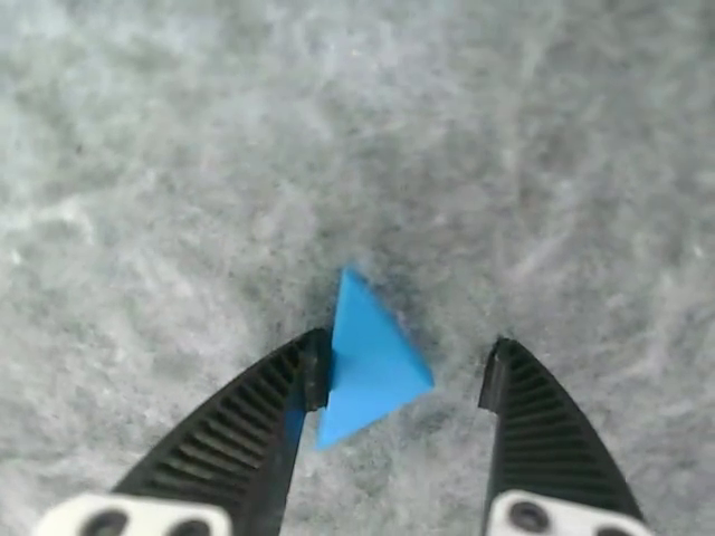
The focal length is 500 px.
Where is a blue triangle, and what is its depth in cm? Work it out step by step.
Location: (366, 370)
Endpoints: (332, 358), (432, 373)
Size in the image = √((432 - 332)² + (373 - 358)²) = 101 px
Physical size ≈ 2.3 cm
Distance from the camera = focal length × physical size / size in the image = 500 × 2.3 / 101 = 11.4 cm
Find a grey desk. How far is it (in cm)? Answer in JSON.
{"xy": [168, 134], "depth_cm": 10.1}
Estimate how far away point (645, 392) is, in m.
0.121
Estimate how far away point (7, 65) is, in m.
0.097
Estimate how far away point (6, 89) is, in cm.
9.9
